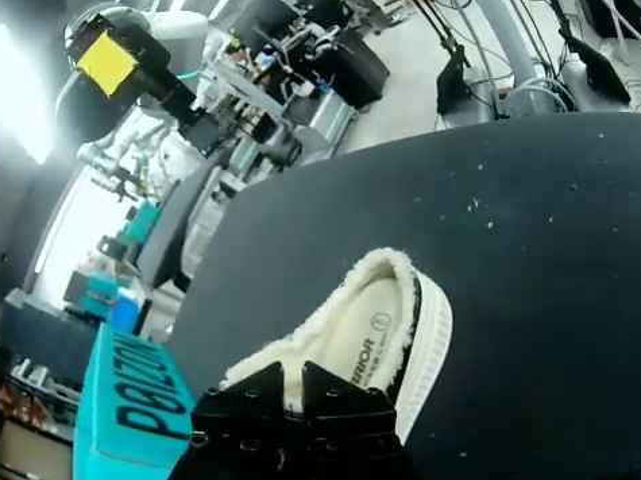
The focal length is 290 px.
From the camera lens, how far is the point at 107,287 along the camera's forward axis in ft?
4.61

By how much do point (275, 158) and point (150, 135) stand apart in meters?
1.07

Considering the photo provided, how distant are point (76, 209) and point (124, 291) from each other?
3.73 meters

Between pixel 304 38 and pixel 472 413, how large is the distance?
2.41 m

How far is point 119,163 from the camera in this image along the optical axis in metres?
1.13

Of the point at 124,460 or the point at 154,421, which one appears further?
the point at 154,421

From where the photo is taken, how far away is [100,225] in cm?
377.2

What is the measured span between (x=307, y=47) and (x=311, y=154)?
91.5 centimetres

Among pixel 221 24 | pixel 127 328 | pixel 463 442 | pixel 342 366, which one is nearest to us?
pixel 463 442

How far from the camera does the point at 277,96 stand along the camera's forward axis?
2267 millimetres

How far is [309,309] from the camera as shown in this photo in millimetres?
280

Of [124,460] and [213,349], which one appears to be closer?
[124,460]

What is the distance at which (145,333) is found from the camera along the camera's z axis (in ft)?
3.43

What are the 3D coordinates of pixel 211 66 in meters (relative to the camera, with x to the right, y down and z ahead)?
(-0.746, -1.282, 1.683)

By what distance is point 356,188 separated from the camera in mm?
328

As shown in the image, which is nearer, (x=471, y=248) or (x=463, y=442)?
(x=463, y=442)

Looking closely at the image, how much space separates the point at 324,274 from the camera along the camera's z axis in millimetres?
290

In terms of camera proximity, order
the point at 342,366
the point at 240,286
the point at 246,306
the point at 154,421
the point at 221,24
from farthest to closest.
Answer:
the point at 221,24
the point at 240,286
the point at 246,306
the point at 154,421
the point at 342,366

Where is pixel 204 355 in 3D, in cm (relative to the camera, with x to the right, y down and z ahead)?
(-17.5, 17.5, 38.4)

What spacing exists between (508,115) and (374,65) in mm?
1575

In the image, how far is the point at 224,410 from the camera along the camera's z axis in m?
0.07

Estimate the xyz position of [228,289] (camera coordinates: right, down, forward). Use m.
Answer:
(-0.145, 0.077, 0.432)

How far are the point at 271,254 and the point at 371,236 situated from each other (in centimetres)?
16.7
